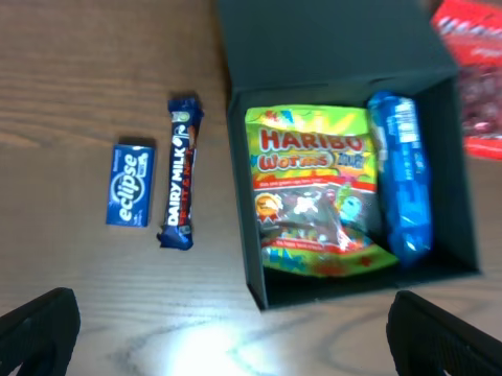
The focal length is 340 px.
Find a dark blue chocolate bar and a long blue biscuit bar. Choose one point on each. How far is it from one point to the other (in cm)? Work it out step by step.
Dark blue chocolate bar: at (176, 236), depth ~ 32.1 cm
Long blue biscuit bar: at (403, 163), depth ~ 32.4 cm
Gap across the image ~ 22.7 cm
Depth gap = 32.4 - 32.1 = 0.3 cm
Straight-line distance = sqrt(gap across the image**2 + depth gap**2) = sqrt(22.7**2 + 0.3**2) = 22.7 cm
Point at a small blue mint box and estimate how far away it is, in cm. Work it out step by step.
Location: (129, 200)
Edges: (126, 226), (134, 145)
Size in the image = sqrt((134 - 126)**2 + (226 - 145)**2) = 81 px
True size ~ 7.7 cm
Depth = focal length * true size / size in the image = 340 * 7.7 / 81 = 32.3 cm
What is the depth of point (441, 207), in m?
0.33
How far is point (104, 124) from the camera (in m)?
0.34
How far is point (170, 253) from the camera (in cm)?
34.7
